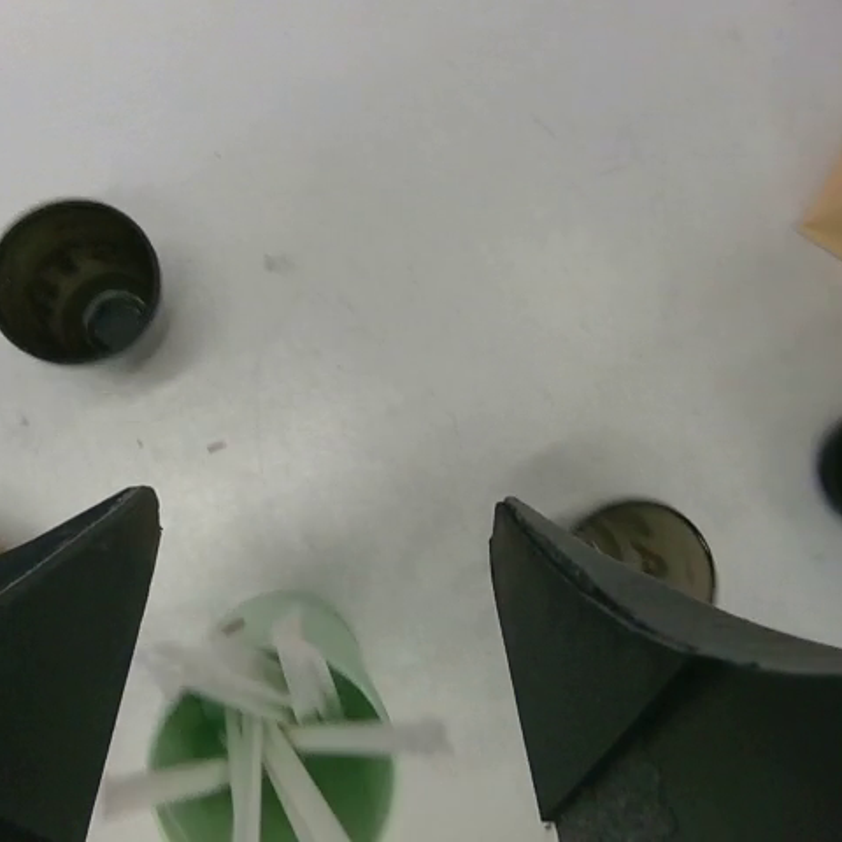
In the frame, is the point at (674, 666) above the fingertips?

No.

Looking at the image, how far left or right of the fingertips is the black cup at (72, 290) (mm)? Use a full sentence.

For the fingers to line up with the black cup at (72, 290), the hand should shift 168 mm to the left.

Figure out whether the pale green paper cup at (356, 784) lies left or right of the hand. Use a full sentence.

Relative to the gripper, the pale green paper cup at (356, 784) is on the right.

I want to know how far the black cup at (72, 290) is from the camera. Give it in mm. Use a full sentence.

Judging by eye, the black cup at (72, 290) is 429 mm from the camera.

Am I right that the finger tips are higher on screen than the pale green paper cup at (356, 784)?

Yes.

